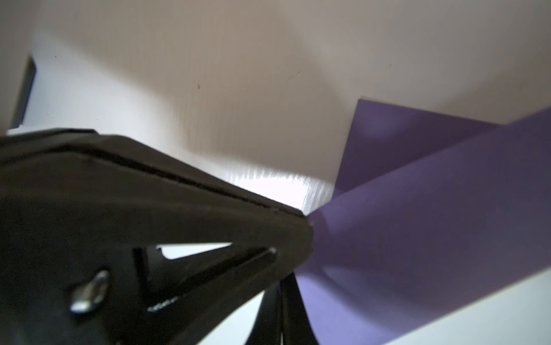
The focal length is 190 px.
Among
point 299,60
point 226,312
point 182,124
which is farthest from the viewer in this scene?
point 182,124

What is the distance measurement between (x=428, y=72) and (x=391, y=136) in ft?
0.085

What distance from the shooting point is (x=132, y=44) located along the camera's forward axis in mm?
115

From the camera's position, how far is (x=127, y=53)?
0.118 meters

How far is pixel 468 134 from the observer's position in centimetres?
8.1

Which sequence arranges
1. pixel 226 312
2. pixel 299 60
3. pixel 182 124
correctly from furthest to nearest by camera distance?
pixel 182 124 > pixel 299 60 > pixel 226 312

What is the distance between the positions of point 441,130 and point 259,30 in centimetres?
9.1

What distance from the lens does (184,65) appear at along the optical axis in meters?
0.108

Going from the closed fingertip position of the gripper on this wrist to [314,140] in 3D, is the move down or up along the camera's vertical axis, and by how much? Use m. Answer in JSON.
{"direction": "up", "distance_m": 0.064}

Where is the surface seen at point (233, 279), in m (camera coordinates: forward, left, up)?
(0.068, 0.017, -0.036)

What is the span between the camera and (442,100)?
77 mm

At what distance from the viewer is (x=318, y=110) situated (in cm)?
9.4

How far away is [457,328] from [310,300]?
0.082 m

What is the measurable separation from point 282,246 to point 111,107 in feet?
0.499

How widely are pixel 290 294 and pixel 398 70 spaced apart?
3.72 inches

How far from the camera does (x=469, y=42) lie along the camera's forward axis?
6.9 cm

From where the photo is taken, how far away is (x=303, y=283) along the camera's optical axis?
4.95 inches

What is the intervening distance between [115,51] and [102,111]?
0.044 metres

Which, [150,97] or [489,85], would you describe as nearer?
[489,85]

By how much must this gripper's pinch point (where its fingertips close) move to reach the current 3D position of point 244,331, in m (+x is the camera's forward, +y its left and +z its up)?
(0.085, 0.034, -0.091)

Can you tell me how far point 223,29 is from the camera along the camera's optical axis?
3.71 inches

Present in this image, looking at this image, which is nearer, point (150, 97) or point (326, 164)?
point (326, 164)

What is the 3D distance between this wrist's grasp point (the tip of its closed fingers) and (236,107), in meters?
0.087

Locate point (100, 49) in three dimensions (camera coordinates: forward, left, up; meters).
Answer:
(0.125, 0.117, 0.072)

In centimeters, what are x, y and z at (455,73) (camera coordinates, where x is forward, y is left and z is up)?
(7.3, -6.7, 3.4)

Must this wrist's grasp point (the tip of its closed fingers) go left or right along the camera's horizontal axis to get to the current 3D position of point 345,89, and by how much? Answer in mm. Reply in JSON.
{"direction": "right", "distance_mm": 29}
